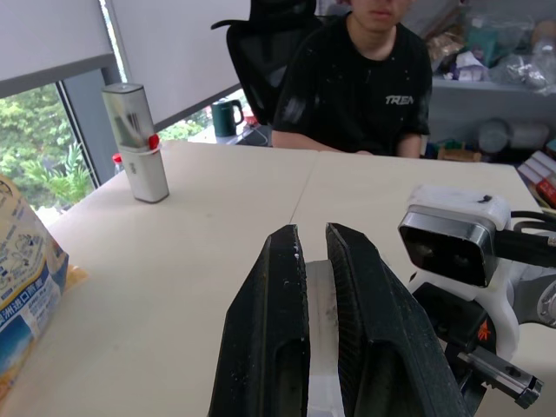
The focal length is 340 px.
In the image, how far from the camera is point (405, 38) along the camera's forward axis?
911mm

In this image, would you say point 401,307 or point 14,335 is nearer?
point 401,307

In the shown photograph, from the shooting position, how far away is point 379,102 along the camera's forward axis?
942mm

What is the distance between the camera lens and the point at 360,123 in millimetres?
968

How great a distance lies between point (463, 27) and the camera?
1.317m

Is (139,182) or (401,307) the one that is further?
(139,182)

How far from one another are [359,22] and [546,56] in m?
0.863

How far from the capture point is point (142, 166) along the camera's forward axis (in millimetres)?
522

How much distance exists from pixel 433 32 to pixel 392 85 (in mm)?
650

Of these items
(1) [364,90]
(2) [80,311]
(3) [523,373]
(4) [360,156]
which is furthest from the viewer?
(1) [364,90]

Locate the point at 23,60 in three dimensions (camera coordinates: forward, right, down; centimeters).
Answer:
(68.5, -52.0, -31.1)

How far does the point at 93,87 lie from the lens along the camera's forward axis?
0.918 meters

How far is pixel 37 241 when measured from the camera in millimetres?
337

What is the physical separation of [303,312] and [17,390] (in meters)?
0.376

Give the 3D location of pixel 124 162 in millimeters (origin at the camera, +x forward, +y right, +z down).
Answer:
(531, -241, -77)

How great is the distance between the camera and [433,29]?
1352mm

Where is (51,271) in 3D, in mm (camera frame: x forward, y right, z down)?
(344, -231, 61)

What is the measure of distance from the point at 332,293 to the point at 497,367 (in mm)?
128

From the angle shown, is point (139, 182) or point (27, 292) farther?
point (139, 182)

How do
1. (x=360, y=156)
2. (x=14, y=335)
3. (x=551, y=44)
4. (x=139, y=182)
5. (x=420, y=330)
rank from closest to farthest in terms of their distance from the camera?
(x=420, y=330)
(x=14, y=335)
(x=139, y=182)
(x=360, y=156)
(x=551, y=44)

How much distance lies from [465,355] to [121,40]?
3.338 ft

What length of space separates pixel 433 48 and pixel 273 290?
5.082 ft

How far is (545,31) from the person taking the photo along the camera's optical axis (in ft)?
4.113
